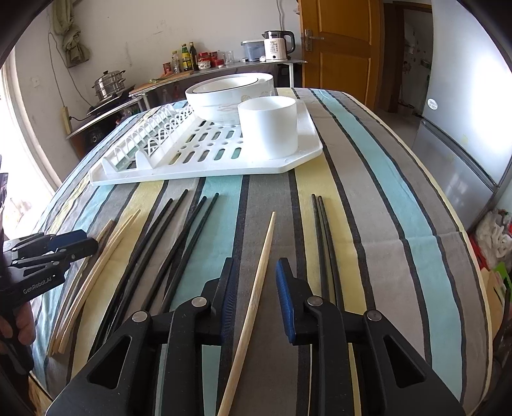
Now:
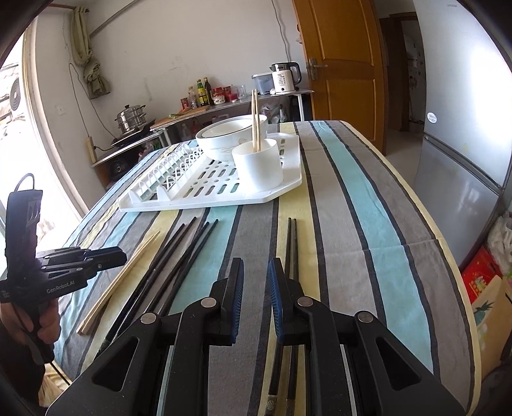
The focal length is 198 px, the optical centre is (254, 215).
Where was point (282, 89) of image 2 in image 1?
[273, 56]
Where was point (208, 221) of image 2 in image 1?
[205, 196]
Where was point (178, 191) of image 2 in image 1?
[162, 157]
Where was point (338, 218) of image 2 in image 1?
[368, 198]
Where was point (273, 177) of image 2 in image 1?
[289, 142]
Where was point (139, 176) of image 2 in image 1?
[115, 142]
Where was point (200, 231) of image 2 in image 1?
[195, 209]
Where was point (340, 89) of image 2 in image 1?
[334, 63]
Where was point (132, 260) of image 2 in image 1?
[107, 250]
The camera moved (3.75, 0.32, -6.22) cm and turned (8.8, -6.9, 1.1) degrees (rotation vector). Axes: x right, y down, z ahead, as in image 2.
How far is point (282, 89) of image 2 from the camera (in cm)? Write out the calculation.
Same point in image 1: (273, 56)
Lens distortion: too large to triangulate
Depth ≈ 116.7 cm
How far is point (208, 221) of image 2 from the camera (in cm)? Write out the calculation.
Same point in image 1: (205, 196)
Lens distortion: small
With the camera's turn undone = (205, 196) rotated by (-8.8, 6.9, -1.1) degrees = (230, 227)
Parallax in x = 230 - 208 = 22 px
Pixels from centre = 230 - 254 = -24 px
Depth = (focal length * move right - pixels from centre * move ahead) / parallax = (198 * 3.75 - (-24) * (-6.22)) / 22 = (742.5 - 149.28) / 22 = 593.22 / 22 = 27.0 cm
